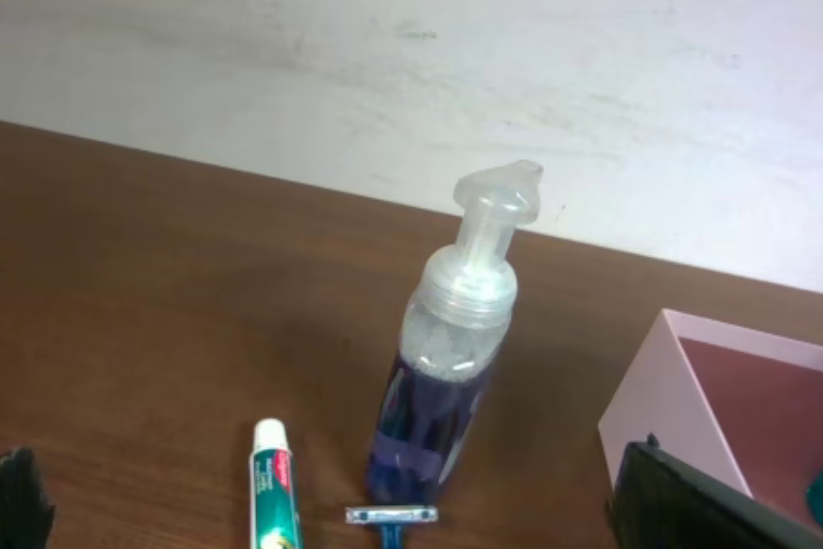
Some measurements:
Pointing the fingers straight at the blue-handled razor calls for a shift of 0.027 metres to the right and 0.163 metres down.
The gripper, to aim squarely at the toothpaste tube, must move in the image down.
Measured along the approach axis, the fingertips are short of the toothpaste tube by 0.104 metres.
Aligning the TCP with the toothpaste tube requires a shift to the left.
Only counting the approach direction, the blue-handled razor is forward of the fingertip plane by 0.133 metres.
